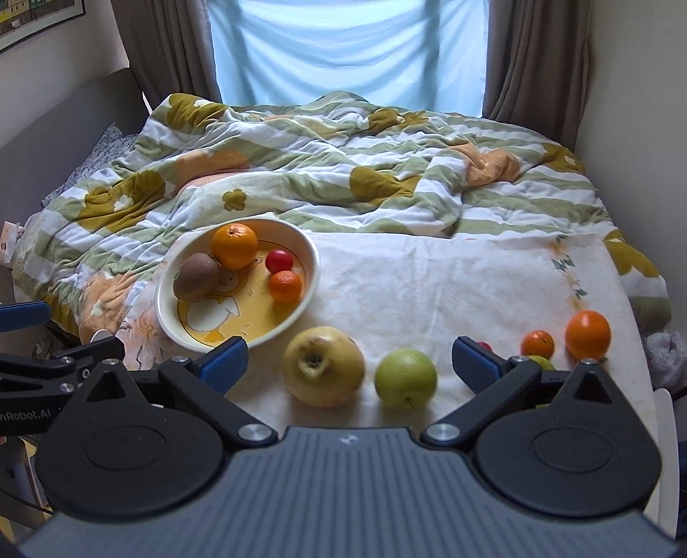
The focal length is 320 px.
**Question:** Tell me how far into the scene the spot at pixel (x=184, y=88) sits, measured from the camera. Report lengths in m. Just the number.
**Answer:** 1.208

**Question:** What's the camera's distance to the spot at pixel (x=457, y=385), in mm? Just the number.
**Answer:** 268

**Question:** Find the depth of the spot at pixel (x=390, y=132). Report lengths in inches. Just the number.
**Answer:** 40.2

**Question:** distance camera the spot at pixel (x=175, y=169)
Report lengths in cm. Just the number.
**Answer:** 84.1

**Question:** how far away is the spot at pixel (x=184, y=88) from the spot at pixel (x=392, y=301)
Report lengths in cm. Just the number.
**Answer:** 147.4

